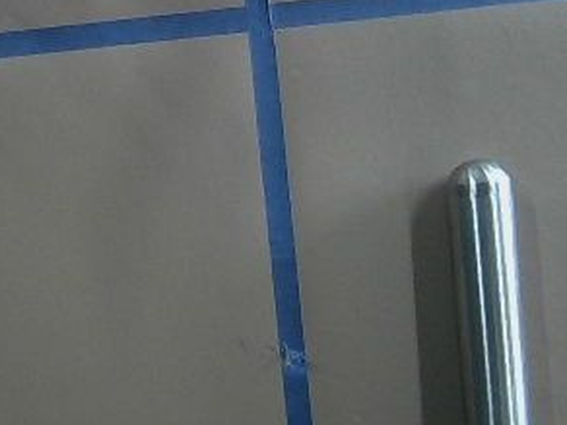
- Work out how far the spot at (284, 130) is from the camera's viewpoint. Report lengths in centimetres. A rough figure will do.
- Approx. 35 centimetres
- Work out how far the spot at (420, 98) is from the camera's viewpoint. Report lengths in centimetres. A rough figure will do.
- Approx. 35 centimetres
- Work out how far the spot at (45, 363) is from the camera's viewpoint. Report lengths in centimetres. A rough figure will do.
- Approx. 36 centimetres
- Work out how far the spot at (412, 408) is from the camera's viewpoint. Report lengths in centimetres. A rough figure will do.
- Approx. 36 centimetres
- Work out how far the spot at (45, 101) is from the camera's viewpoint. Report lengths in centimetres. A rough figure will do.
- Approx. 35 centimetres
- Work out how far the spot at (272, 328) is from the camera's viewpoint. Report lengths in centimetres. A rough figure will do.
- Approx. 36 centimetres
